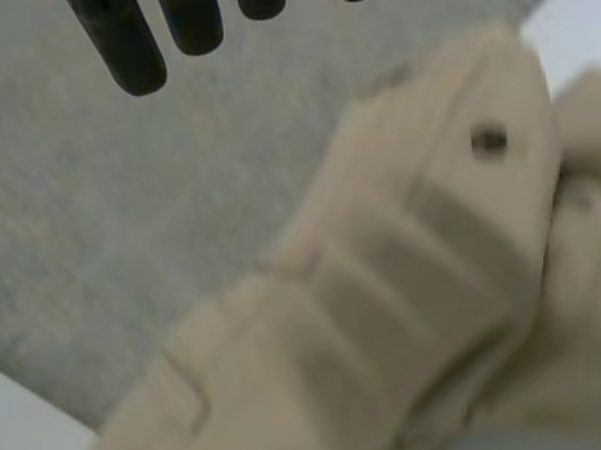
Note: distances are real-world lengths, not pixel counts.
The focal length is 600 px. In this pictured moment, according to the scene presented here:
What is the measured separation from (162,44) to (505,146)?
341 mm

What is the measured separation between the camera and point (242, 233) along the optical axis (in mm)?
538

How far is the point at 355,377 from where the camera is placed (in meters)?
0.212

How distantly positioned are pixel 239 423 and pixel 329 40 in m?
0.380

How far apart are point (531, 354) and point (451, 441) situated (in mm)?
76

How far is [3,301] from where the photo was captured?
50.2 cm

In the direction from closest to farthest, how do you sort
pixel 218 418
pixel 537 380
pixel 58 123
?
pixel 537 380 → pixel 218 418 → pixel 58 123

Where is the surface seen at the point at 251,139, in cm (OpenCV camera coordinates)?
(-4.1, -7.4, 52.6)

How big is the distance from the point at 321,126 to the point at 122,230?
0.191 meters

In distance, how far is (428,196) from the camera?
0.240 meters

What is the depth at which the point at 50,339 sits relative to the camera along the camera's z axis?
51.6 cm

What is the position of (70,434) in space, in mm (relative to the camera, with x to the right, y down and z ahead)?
(-182, 168, 500)

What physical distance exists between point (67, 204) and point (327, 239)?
29.9 centimetres

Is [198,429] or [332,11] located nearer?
[198,429]

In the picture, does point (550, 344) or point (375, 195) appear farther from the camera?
point (375, 195)

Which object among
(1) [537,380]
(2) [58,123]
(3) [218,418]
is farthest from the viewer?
(2) [58,123]

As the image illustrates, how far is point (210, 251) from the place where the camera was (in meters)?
0.534

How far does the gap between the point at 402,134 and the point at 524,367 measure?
0.128 metres

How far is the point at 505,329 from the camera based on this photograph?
19.1 cm

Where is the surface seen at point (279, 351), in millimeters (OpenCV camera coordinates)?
(-8, 51, 245)

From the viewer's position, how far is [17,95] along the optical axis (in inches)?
18.80

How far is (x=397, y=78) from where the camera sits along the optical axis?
0.320 metres

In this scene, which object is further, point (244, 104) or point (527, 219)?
point (244, 104)
